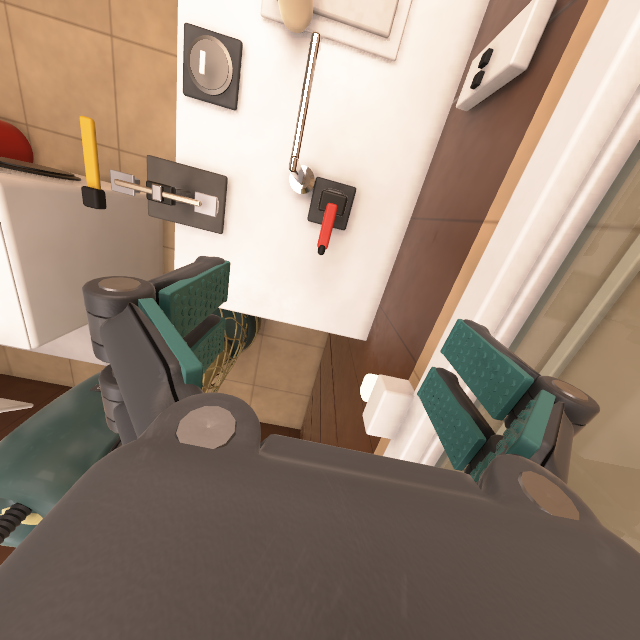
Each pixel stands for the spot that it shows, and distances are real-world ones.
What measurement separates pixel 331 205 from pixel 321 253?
119 millimetres

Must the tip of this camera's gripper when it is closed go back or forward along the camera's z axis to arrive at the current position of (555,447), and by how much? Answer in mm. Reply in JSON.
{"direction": "back", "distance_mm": 73}

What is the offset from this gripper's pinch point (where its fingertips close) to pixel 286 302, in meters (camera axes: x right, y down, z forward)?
(-0.122, -0.068, 0.717)

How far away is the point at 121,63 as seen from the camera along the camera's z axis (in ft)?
4.251

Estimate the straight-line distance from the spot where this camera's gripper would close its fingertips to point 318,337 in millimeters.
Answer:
1804

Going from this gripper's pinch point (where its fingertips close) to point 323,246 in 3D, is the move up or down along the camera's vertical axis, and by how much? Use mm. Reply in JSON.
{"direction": "up", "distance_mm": 202}

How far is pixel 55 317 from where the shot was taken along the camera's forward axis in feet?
3.361

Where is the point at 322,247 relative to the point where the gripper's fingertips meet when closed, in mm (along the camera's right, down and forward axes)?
(-1, -199, 523)

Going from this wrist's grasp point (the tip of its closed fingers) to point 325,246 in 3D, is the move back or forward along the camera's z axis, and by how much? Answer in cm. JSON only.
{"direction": "forward", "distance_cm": 52.7}

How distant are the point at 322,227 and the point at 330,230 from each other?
2.2 cm

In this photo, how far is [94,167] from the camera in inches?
24.25

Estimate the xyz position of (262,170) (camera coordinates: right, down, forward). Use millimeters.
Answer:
(-161, -420, 691)

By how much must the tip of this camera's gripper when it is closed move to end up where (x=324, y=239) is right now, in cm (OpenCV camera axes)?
(0.4, -22.0, 52.0)

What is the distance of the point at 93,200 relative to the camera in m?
0.633

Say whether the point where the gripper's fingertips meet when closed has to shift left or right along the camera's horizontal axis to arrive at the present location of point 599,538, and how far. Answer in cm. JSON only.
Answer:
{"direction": "right", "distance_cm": 3.2}

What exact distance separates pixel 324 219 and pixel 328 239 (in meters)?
0.050

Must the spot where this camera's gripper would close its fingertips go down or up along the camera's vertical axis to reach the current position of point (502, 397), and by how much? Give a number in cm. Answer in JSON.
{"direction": "down", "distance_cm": 2.0}

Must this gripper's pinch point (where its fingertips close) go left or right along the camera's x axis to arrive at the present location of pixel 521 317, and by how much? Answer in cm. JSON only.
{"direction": "right", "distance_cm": 22.9}

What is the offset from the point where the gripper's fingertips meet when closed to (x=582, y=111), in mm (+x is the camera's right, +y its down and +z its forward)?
(234, -199, 98)

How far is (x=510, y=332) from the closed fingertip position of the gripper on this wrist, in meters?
0.279
